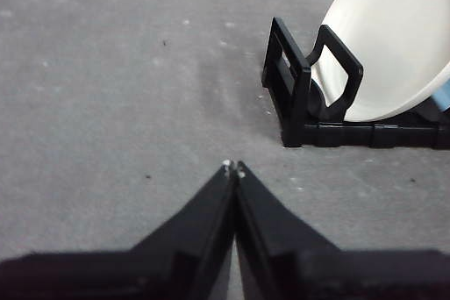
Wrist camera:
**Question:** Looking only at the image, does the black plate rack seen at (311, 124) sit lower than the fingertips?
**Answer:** No.

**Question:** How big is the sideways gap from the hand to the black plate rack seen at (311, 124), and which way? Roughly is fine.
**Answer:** Right by 7 cm.

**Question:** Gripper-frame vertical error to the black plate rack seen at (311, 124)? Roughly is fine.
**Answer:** Down by 8 cm.

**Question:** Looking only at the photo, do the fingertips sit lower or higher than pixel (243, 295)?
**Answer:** Higher.

